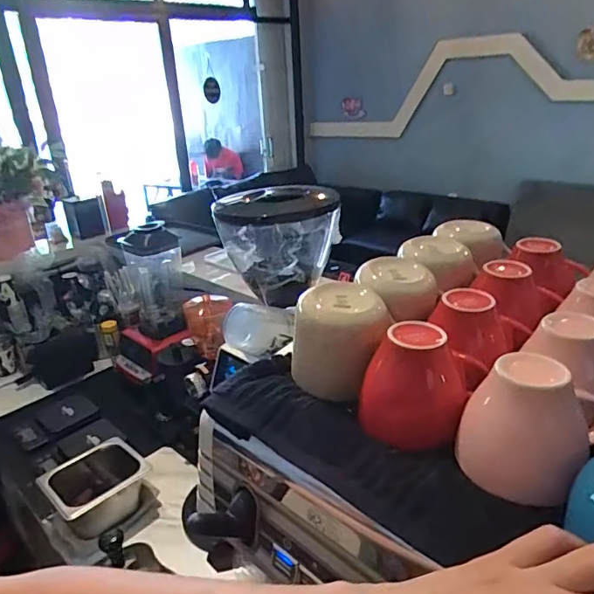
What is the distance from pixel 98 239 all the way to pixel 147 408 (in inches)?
26.88

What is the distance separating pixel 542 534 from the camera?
0.27 meters

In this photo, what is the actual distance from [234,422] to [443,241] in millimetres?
327

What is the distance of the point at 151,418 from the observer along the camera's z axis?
1.24 m

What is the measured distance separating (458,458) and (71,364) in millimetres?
1413

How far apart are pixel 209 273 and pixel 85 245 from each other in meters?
0.53

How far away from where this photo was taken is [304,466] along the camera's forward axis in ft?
1.23

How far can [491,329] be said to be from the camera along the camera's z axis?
1.464 ft

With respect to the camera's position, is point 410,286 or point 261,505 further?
point 410,286

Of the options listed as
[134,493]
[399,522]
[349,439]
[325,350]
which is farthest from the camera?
[134,493]

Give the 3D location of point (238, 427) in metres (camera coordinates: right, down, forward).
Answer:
(-0.050, 0.112, 0.420)

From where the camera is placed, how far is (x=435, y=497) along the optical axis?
1.095 feet

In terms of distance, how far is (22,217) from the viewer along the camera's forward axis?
155.1 cm

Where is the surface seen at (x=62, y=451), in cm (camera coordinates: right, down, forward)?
(-55.2, 36.3, 114.3)

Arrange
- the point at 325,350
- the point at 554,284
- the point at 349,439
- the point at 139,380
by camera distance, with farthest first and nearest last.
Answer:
the point at 139,380
the point at 554,284
the point at 325,350
the point at 349,439

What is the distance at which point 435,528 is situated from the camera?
0.31 m

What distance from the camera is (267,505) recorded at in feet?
1.35

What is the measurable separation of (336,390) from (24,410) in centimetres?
114.0

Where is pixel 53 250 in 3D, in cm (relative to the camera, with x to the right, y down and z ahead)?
(-83.4, -16.0, 166.5)

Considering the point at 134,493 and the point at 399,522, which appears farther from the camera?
the point at 134,493

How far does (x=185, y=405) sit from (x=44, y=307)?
73.6 cm

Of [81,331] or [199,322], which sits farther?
[81,331]

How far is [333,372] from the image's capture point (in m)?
0.44
